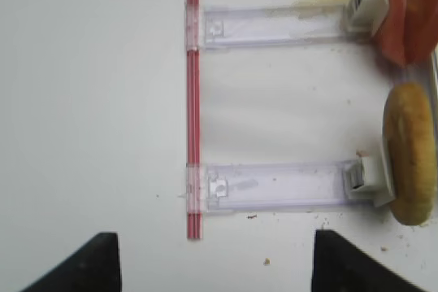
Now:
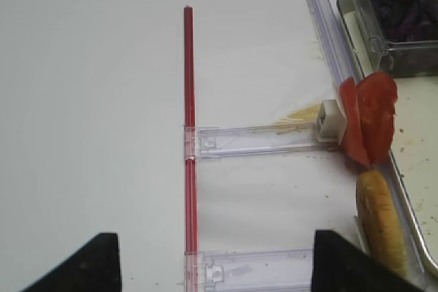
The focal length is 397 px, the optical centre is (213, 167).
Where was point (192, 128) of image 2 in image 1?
[195, 8]
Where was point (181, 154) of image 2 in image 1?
[182, 42]
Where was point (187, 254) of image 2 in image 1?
[189, 166]
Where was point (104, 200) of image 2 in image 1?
[94, 99]
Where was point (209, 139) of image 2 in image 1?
[215, 23]
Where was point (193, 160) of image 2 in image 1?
[196, 51]
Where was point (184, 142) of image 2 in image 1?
[185, 27]
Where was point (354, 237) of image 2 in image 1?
[377, 152]
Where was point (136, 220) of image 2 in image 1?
[132, 124]
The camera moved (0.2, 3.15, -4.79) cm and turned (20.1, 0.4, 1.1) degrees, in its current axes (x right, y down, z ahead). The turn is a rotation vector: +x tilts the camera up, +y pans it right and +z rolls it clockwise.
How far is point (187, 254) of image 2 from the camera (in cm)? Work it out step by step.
In image 1: (189, 166)
Lens distortion: small
Corrected for the turn = (189, 166) rotated by (-20.1, -0.4, -1.1) degrees = (186, 312)
Shift in y = 312 - 254 = 58 px
Pixels from centre = 312 - 167 = 145 px
Depth = (focal length · move down - pixels from centre · move ahead) / shift = (397 · 3.15 - 145 · (-4.79)) / 58 = (1250.55 - (-694.55)) / 58 = 1945.1 / 58 = 33.5 cm
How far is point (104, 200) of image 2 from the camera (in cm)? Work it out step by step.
In image 1: (94, 99)
Lens distortion: small
Corrected for the turn = (94, 99) rotated by (-20.1, -0.4, -1.1) degrees = (91, 242)
Shift in y = 242 - 200 = 42 px
Pixels from centre = 242 - 167 = 75 px
Depth = (focal length · move down - pixels from centre · move ahead) / shift = (397 · 3.15 - 75 · (-4.79)) / 42 = (1250.55 - (-359.25)) / 42 = 1609.8 / 42 = 38.3 cm
